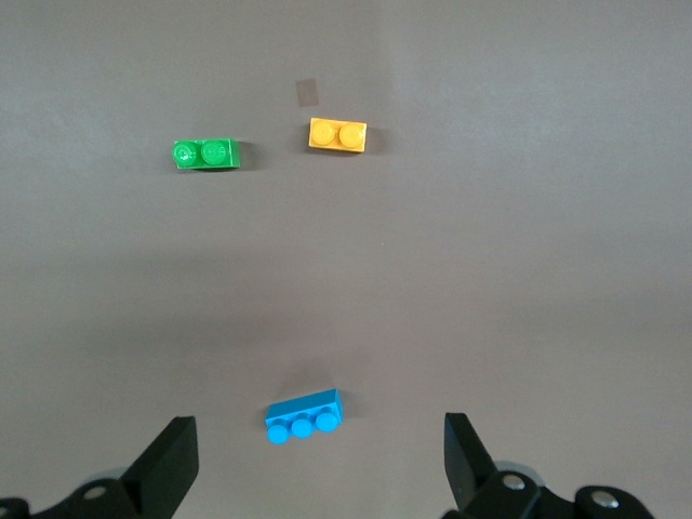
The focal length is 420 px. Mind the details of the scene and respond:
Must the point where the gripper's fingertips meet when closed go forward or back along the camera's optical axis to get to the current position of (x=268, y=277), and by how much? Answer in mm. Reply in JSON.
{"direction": "forward", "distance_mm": 372}

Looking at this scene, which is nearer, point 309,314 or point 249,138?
point 249,138

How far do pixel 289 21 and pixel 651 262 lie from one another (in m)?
0.54

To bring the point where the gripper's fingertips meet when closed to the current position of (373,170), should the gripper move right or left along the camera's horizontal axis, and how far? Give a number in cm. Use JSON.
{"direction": "right", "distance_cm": 4.0}

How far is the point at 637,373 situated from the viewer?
567mm

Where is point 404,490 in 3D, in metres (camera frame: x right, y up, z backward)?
(0.081, -0.328, -0.604)

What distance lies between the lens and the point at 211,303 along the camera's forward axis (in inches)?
21.34

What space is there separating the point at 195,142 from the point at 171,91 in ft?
0.26

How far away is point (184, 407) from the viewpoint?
1.876ft

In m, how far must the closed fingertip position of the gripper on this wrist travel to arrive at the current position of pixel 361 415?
0.44

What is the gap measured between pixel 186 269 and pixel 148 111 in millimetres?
194

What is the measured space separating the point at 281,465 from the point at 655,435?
53.2cm

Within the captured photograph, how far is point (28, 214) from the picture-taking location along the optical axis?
0.52 meters

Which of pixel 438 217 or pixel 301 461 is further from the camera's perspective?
pixel 301 461

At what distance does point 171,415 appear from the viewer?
574 mm

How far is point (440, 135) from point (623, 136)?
223 mm

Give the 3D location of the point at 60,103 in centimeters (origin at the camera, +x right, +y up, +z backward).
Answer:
(-34.1, 19.0, -49.0)

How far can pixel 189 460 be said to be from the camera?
14.6 centimetres

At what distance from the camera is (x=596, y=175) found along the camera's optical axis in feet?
1.69

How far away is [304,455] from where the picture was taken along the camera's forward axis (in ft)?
1.94

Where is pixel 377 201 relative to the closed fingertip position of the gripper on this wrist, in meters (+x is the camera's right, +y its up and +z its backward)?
(0.045, 0.139, -0.354)

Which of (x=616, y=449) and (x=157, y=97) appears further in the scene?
(x=616, y=449)

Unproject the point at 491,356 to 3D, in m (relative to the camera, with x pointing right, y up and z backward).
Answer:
(0.191, -0.124, -0.561)

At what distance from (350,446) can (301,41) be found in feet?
1.73

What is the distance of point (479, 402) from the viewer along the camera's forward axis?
0.57 metres
